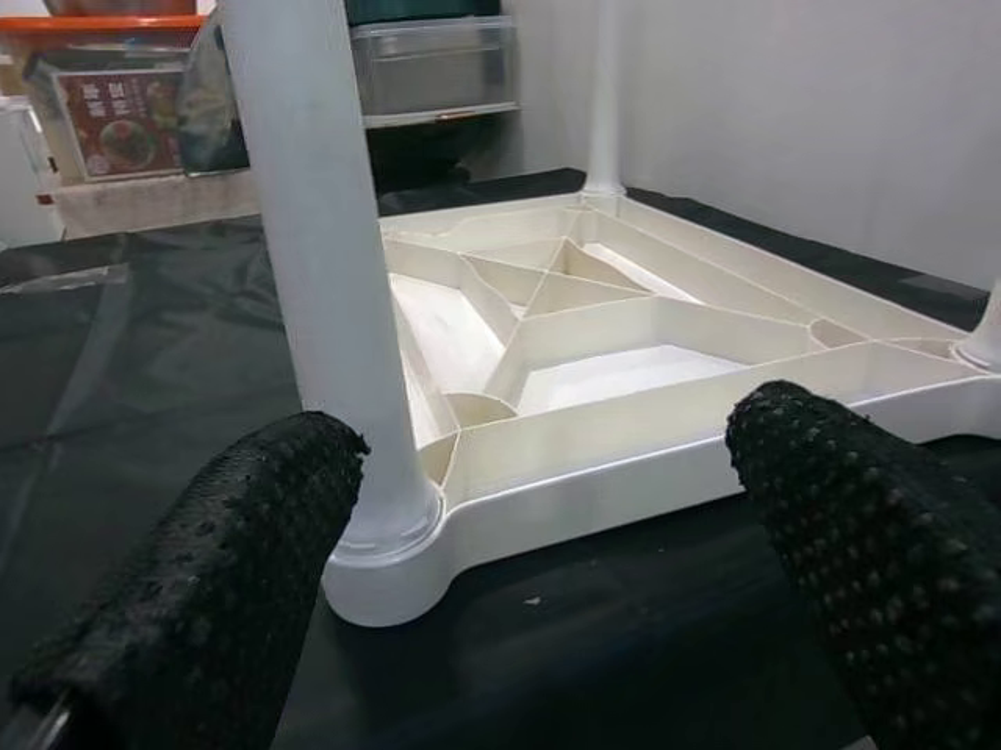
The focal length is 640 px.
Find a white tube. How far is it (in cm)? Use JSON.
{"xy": [290, 50], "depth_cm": 16.8}
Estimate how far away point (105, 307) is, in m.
0.596
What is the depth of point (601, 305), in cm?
43.2
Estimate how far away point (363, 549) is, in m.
0.231
